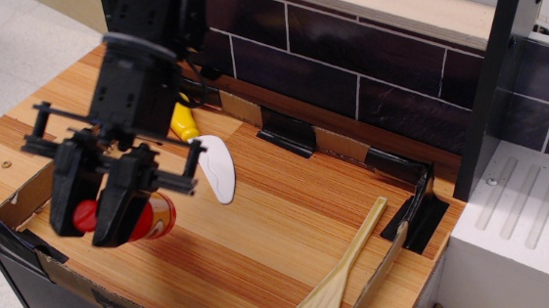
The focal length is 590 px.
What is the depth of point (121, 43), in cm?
30.6
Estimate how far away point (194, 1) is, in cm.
32.7
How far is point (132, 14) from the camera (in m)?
0.316
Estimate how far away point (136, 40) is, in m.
0.307
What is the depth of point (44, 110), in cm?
32.6
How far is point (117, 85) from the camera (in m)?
0.315
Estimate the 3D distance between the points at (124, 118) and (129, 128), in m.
0.006
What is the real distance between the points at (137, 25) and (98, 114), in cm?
5.2
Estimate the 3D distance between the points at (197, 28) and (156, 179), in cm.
9.1
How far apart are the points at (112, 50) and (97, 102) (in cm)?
2.9
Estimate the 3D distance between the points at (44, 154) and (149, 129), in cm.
5.8
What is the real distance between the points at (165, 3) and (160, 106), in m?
0.056
